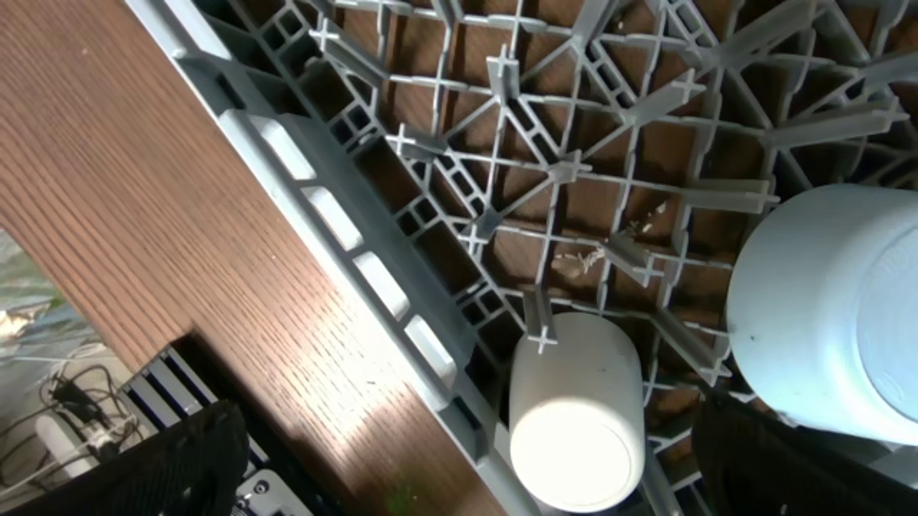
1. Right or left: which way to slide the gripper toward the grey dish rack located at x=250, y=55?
Left
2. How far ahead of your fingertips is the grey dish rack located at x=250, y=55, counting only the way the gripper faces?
21.2 cm
